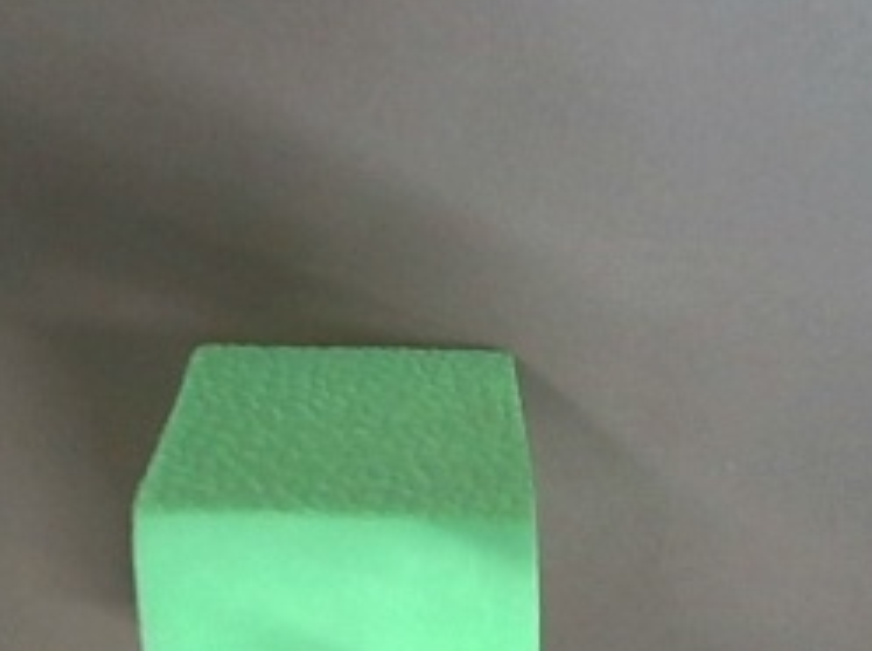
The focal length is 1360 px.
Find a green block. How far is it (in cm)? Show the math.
Position in the image: (337, 502)
Opposite edges: (138, 593), (537, 593)
Span in the image = 537 - 138 = 399 px
Actual span ≈ 5.5 cm
Distance from the camera = focal length * actual span / span in the image = 1360 * 5.5 / 399 = 18.7 cm
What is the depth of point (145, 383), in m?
0.245
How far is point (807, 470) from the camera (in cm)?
25.1
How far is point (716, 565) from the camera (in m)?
0.257
